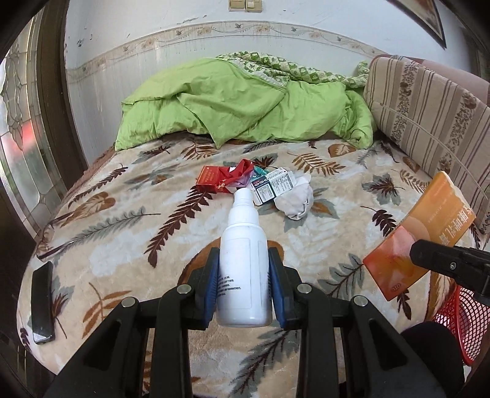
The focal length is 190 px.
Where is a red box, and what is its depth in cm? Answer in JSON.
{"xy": [211, 181], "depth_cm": 37.5}
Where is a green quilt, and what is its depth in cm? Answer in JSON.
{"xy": [245, 103], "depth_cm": 58.6}
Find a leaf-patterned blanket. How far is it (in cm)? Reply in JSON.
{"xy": [122, 214], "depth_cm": 33.4}
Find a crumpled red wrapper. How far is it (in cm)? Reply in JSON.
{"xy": [240, 174], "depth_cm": 34.9}
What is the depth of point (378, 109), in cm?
57.1
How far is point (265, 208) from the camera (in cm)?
35.1
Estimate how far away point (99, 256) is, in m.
0.243
